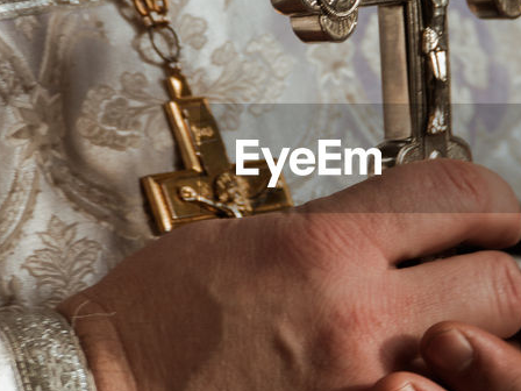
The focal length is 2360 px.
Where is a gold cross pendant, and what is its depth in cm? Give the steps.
Position in the image: (204, 171)
Opposite edges: (164, 79), (232, 217)
Apparent size = sqrt((232 - 164)^2 + (217 - 79)^2) = 154 px
True size: about 4.9 cm
Depth = focal length * true size / apparent size = 2360 * 4.9 / 154 = 75.1 cm
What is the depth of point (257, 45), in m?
0.808
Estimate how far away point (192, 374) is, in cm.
68.7
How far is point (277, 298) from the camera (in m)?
0.686
